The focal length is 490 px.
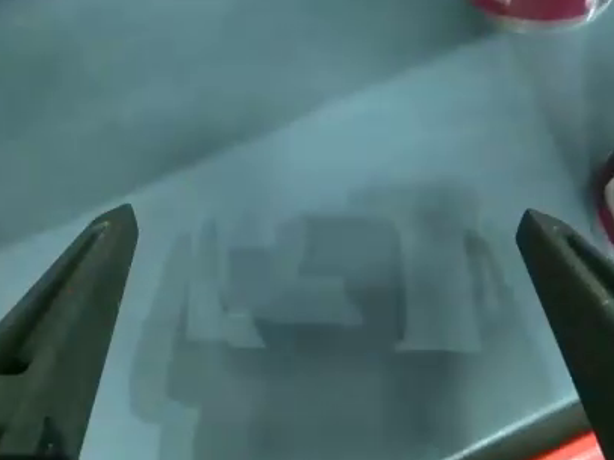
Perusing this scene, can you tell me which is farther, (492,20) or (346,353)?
(492,20)

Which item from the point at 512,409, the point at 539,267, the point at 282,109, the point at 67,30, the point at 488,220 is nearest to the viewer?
the point at 539,267

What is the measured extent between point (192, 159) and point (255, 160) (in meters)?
0.027

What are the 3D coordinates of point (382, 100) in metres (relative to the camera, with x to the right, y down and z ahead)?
(0.031, -0.054, 0.209)

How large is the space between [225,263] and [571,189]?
5.02 inches

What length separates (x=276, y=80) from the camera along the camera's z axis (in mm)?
221

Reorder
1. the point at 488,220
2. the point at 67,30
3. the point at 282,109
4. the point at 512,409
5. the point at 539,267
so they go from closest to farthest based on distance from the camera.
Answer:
1. the point at 539,267
2. the point at 512,409
3. the point at 488,220
4. the point at 282,109
5. the point at 67,30

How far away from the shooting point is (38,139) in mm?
222

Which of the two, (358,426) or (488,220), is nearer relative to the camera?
(358,426)

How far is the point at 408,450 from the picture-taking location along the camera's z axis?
0.480ft

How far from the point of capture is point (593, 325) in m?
0.097

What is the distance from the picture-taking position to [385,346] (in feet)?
0.532

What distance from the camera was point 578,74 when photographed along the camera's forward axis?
203 millimetres

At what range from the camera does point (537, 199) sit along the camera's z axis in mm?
180

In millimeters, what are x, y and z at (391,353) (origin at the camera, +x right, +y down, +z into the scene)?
(27, 40, 161)

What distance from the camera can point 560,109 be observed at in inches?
7.75

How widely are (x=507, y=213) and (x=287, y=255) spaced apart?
0.080 m

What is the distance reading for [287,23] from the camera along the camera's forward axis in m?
0.236

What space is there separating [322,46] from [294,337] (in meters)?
0.134

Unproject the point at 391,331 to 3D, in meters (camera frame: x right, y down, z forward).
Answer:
(0.028, 0.034, 0.164)

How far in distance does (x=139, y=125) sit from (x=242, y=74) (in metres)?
0.051

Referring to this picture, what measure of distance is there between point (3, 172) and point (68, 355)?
16.5 cm

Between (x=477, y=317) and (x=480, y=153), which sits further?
(x=480, y=153)
